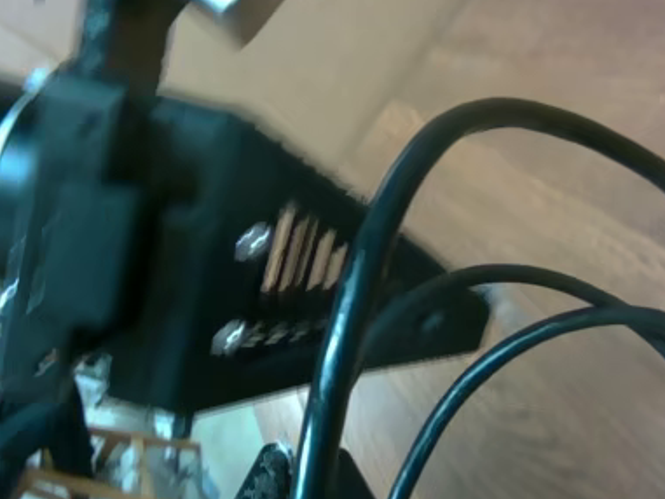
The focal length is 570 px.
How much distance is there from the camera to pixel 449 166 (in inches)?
26.08

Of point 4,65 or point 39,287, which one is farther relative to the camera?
point 4,65

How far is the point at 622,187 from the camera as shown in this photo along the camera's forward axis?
19.01 inches

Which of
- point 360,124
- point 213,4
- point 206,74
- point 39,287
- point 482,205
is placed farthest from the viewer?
point 360,124

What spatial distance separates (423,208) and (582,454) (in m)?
0.333

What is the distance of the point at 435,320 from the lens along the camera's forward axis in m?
0.135

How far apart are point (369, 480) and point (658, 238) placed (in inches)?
12.87

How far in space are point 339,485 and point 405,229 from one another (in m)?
0.598

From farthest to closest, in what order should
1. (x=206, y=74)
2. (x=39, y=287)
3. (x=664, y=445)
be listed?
(x=206, y=74) → (x=664, y=445) → (x=39, y=287)

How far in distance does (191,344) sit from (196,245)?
20 millimetres

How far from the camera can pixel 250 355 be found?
0.124 meters

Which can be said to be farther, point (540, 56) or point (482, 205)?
point (540, 56)

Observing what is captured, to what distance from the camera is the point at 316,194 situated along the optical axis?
0.404 feet

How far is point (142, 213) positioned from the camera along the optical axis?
0.351 feet

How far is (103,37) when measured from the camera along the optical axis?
0.422ft

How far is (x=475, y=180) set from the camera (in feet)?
2.029

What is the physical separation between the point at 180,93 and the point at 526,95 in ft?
1.411

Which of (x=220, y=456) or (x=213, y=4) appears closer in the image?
(x=213, y=4)

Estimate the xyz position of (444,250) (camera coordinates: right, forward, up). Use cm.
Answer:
(11.8, 60.3, -0.1)

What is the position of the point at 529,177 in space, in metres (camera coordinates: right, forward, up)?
(0.194, 0.564, 0.071)

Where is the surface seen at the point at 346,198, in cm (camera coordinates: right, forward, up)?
(0.3, 12.8, 1.1)

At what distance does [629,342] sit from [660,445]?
3.01 inches

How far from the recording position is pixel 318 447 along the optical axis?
70mm
